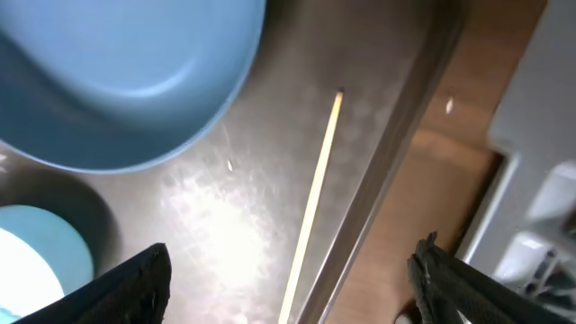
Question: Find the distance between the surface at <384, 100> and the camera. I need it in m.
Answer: 0.192 m.

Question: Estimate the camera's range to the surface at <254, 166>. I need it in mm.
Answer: 210 mm.

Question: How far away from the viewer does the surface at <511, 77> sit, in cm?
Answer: 18.5 cm.

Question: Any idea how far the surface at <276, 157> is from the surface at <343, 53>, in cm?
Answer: 8.2 cm.

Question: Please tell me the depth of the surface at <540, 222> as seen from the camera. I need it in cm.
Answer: 14.7 cm.

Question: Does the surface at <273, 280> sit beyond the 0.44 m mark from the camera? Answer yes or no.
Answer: No.

